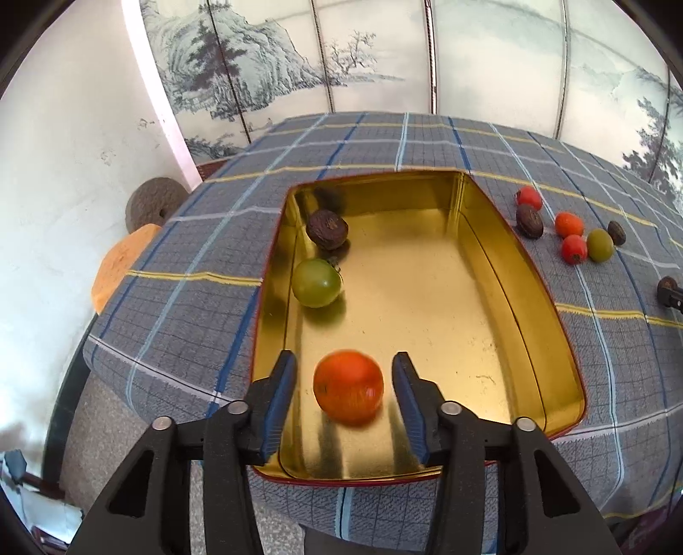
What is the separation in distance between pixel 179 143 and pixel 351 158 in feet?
5.068

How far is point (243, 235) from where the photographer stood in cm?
27.9

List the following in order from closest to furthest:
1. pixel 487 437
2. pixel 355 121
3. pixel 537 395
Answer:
pixel 487 437 < pixel 537 395 < pixel 355 121

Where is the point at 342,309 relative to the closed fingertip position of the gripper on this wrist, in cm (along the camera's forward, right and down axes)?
(6.9, 0.1, -1.9)

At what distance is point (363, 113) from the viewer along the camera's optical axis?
54.6cm

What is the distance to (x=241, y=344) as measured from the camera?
19.2 cm

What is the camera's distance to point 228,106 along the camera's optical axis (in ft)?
3.414

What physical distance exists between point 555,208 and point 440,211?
176 mm

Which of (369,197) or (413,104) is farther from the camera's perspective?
(413,104)

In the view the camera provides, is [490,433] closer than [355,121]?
Yes

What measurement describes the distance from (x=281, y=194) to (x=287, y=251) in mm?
152

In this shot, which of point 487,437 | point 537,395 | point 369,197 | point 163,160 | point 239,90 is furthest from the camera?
point 163,160

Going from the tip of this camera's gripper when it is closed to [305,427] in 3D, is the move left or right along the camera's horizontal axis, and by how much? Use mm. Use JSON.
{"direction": "left", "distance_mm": 23}

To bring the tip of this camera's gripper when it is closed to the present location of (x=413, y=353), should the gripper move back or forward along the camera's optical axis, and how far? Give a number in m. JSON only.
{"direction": "forward", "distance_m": 0.040}

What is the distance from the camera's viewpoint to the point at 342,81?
2.789 ft

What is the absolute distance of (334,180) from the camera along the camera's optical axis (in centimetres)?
23.1

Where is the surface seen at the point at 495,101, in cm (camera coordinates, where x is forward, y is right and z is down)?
(62.3, 53.3, -65.3)

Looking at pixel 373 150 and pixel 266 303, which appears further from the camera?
pixel 373 150

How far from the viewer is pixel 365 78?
2.578 feet

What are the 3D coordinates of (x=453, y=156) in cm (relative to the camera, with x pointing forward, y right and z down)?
(34.5, 17.2, -20.7)

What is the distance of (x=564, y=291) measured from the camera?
17.6cm

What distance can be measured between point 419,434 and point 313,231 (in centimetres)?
18.6

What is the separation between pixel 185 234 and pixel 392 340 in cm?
30.1

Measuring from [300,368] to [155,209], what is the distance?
1547mm

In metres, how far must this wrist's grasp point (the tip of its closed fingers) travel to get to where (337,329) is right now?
0.059

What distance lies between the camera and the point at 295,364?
114 mm

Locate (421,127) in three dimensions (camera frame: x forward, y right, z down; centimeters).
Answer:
(44.4, 16.1, -33.0)
